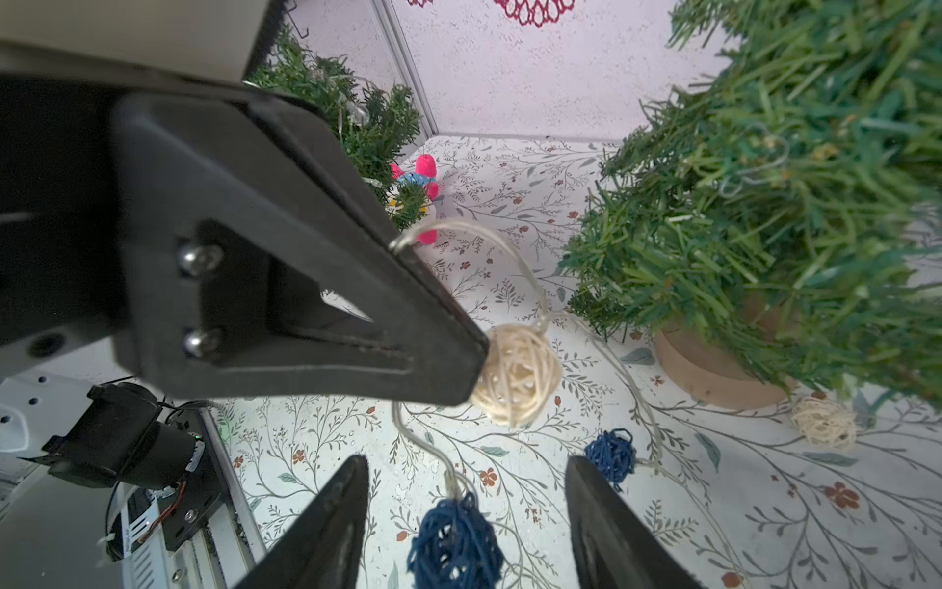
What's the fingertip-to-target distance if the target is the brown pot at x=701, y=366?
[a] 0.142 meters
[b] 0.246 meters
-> [b]
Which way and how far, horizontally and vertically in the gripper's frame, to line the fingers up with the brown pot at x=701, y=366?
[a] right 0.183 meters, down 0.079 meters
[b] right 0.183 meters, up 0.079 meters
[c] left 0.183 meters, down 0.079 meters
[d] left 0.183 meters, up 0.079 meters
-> [a]
